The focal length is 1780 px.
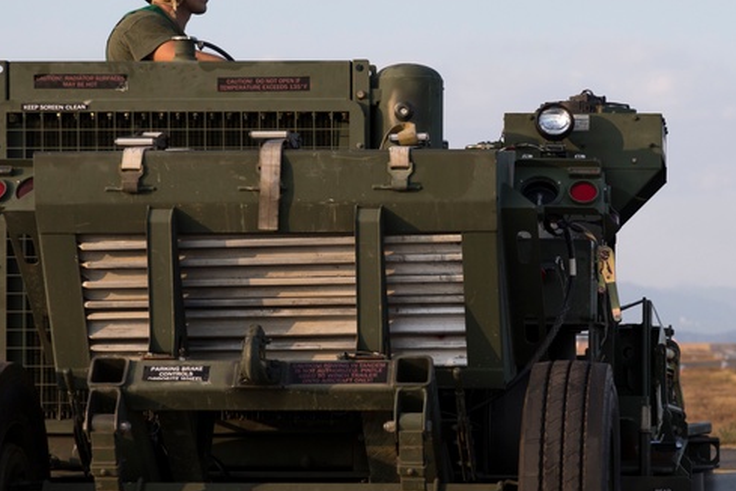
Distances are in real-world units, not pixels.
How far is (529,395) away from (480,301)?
0.42m

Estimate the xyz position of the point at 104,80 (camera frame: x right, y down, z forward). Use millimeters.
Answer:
(-1201, -752, 8249)

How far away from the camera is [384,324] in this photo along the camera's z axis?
6982 millimetres

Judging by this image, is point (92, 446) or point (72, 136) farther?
point (72, 136)

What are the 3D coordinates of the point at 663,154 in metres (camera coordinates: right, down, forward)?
(1.46, -0.45, 8.76)

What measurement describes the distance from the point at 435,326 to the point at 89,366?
4.64 ft

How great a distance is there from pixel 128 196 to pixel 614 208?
2.77 metres

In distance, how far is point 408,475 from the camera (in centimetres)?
671

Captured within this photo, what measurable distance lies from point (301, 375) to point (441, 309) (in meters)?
0.61

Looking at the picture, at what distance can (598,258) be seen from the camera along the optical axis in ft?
25.1

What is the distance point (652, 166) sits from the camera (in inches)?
346

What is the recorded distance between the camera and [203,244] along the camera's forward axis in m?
7.12

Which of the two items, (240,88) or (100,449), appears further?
(240,88)

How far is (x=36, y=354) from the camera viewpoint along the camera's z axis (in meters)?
7.97

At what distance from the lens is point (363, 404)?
22.5ft

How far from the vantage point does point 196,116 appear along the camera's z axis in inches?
322

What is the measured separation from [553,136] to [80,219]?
250 cm

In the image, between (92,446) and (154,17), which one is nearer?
(92,446)

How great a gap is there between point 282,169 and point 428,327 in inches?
33.4

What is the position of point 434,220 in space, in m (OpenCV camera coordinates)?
(0.26, -0.10, 6.93)

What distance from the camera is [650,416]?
830 centimetres
